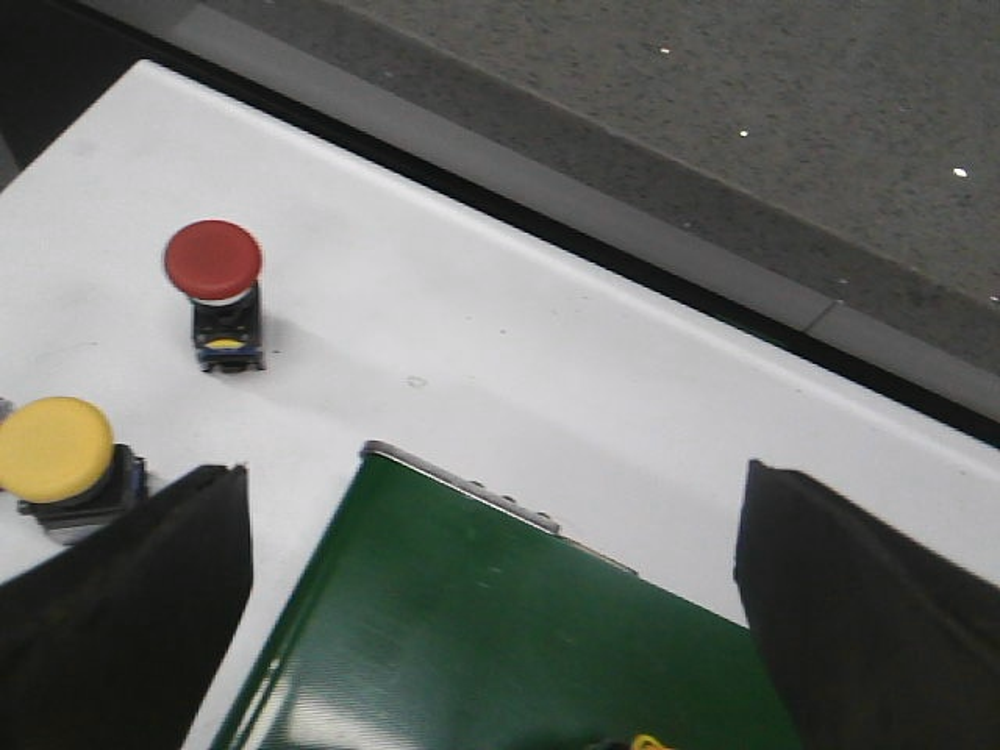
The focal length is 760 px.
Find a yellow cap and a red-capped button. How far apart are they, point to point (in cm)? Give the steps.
Yellow cap: pixel (57, 444), depth: about 26.2 cm
Red-capped button: pixel (213, 258), depth: about 30.8 cm
Difference across the image: about 7.7 cm
Depth difference = 30.8 - 26.2 = 4.6 cm
Straight-line distance = sqrt(difference across the image^2 + depth difference^2) = sqrt(7.7^2 + 4.6^2) = 9.0 cm
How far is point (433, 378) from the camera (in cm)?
38.1
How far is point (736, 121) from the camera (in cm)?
37.4
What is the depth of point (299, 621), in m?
0.257
